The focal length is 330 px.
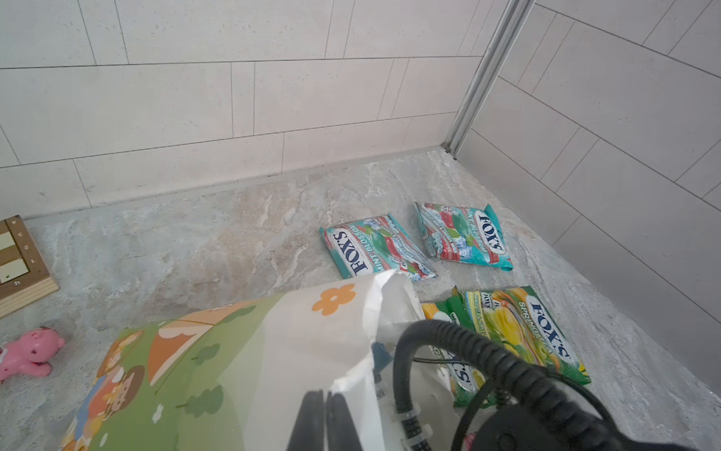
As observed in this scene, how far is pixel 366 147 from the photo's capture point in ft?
2.452

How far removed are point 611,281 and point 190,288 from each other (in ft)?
2.422

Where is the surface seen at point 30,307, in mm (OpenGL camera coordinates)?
(-396, -92, -347)

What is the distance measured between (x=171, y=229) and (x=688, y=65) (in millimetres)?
802

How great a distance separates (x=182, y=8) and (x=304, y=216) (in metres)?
0.328

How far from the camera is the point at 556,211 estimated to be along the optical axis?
28.92 inches

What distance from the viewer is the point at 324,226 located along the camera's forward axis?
0.559 meters

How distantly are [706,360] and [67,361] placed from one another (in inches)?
35.72

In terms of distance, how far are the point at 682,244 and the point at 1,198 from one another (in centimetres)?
103.2

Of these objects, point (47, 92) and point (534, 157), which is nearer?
point (47, 92)

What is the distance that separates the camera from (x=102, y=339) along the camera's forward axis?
0.349 m

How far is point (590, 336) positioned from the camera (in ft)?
1.820

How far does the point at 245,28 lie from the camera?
45.2 cm

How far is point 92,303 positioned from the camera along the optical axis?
37.1 centimetres

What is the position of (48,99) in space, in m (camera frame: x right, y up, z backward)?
(-0.397, 0.151, -0.368)

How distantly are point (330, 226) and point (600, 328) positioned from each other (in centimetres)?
44.9

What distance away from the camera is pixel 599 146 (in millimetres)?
653

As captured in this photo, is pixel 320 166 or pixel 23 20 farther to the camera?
pixel 320 166

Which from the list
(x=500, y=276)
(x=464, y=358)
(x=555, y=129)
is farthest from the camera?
(x=555, y=129)

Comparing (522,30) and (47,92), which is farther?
(522,30)

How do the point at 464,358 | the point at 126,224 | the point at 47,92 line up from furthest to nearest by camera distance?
the point at 126,224 → the point at 47,92 → the point at 464,358

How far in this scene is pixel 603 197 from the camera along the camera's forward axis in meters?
0.665

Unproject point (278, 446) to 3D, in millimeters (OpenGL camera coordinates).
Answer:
(-26, -65, -102)
